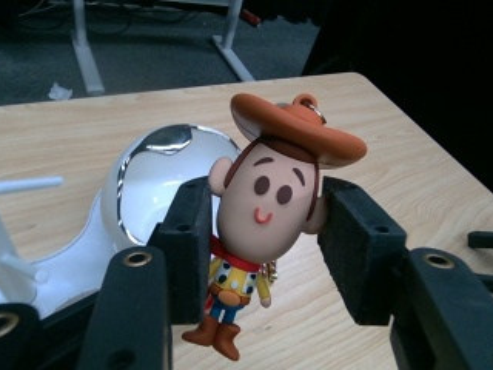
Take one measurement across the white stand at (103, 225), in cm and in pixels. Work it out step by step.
Actual span ≈ 19.3 cm
Edge pixels: (37, 289), (207, 128)
Apparent span = √((207 − 37)² + (289 − 128)²) = 234 px
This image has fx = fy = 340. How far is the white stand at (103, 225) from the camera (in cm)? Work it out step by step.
Depth = focal length × actual span ÷ apparent span = 340 × 19.3 ÷ 234 = 28.0 cm
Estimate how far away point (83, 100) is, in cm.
43.3
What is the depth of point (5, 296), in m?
0.244
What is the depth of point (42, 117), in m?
0.397
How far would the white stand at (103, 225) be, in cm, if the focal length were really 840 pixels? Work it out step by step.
Depth = focal length × actual span ÷ apparent span = 840 × 19.3 ÷ 234 = 69.3 cm
